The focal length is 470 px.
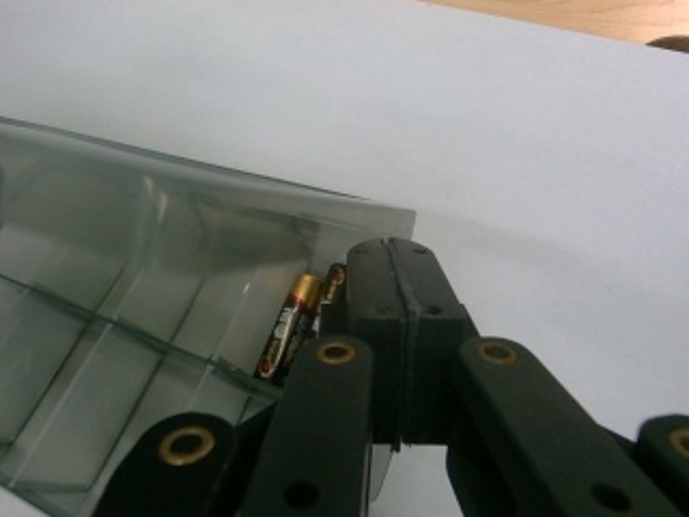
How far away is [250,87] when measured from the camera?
0.294m

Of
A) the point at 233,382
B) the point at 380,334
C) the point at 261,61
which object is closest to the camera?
the point at 380,334

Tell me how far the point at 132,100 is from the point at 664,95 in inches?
12.27

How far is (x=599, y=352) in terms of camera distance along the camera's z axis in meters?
0.184

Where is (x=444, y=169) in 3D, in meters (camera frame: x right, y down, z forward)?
(0.051, -0.045, 0.237)

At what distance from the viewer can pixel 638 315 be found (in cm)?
18.7

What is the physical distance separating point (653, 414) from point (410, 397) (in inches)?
5.50

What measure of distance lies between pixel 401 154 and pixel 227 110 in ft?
0.381

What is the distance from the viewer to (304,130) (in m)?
0.266

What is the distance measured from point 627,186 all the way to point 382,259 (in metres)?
0.162

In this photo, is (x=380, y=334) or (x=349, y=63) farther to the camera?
(x=349, y=63)

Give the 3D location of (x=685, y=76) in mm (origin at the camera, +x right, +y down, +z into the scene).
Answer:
(173, -92, 235)

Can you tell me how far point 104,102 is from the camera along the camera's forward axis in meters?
0.314

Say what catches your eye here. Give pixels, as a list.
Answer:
- lid (104, 203)

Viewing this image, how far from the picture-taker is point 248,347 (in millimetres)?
189

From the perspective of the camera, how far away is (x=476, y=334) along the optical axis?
0.083 m

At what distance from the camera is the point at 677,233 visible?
200mm

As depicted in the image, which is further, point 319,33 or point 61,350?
point 319,33
